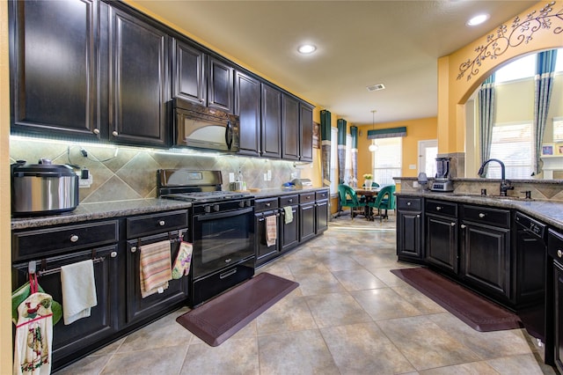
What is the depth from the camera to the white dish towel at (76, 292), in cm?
133.9
